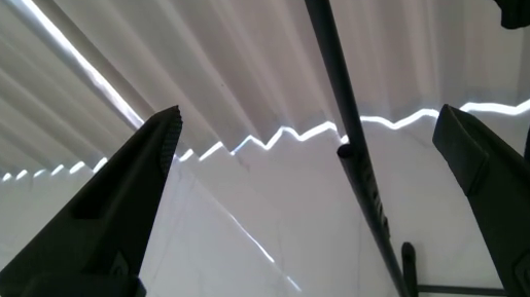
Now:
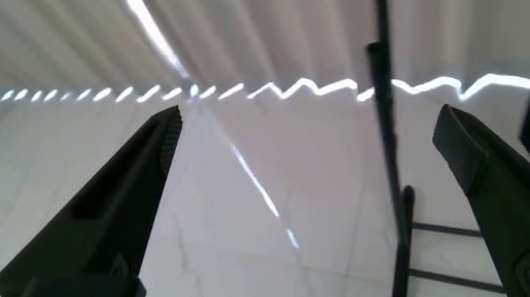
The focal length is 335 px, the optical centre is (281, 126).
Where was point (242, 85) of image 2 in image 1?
[221, 144]
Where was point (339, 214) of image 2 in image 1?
[339, 275]
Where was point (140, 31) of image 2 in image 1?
[107, 102]
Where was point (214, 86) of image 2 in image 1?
[191, 149]
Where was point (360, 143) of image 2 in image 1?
[350, 191]
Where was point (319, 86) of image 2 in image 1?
[300, 133]
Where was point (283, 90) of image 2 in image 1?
[264, 142]
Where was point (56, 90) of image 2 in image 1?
[25, 170]
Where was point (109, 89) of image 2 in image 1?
[82, 163]
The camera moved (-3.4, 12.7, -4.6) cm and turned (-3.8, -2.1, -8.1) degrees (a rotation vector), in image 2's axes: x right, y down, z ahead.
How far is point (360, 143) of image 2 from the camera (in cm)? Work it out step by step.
Match in image 1: (350, 191)
Lens distortion: small
With the camera's turn undone = (350, 191) rotated by (3.8, 2.1, 8.1) degrees = (354, 179)
Disparity in y = 179 - 143 = 36 px
Pixels from centre = 179 - 126 = 53 px
Depth = (focal length * move down - pixels from centre * move ahead) / disparity = (335 * 12.7 - 53 * (-4.6)) / 36 = (4254.5 - (-243.8)) / 36 = 4498.3 / 36 = 125.0 cm
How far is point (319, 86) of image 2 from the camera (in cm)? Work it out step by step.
Match in image 1: (300, 133)
Lens distortion: small
With the camera's turn undone = (300, 133) rotated by (3.8, 2.1, 8.1) degrees = (313, 114)
Disparity in y = 114 - 86 = 28 px
Pixels from centre = 114 - 126 = -12 px
Depth = (focal length * move down - pixels from centre * move ahead) / disparity = (335 * 12.7 - (-12) * (-4.6)) / 28 = (4254.5 - 55.2) / 28 = 4199.3 / 28 = 150.0 cm
